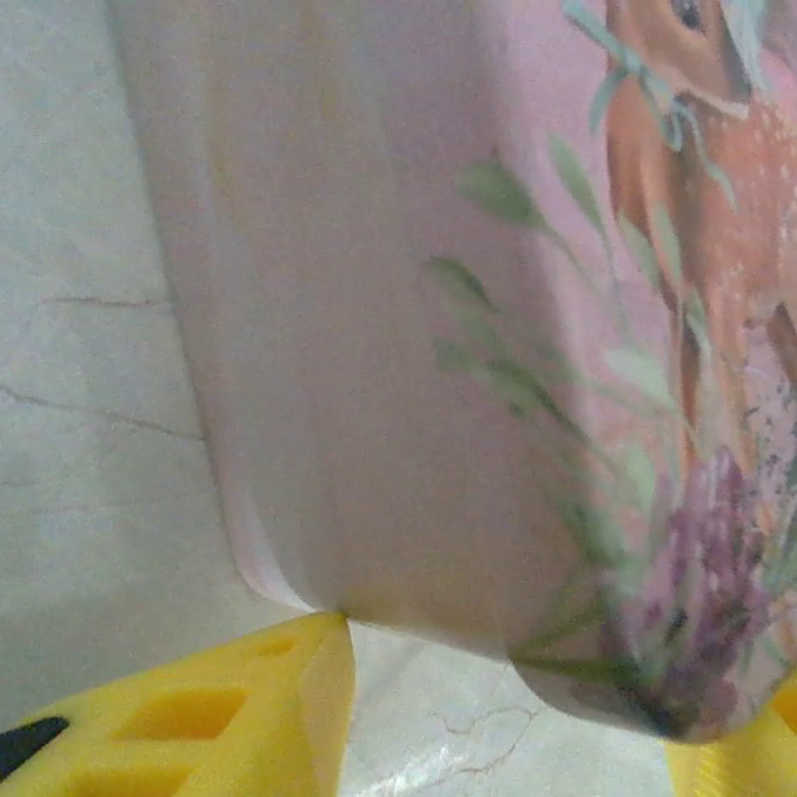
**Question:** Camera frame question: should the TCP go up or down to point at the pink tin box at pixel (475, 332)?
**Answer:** Up.

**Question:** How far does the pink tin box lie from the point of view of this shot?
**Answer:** 59 mm.

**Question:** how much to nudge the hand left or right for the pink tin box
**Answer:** 3 mm left.

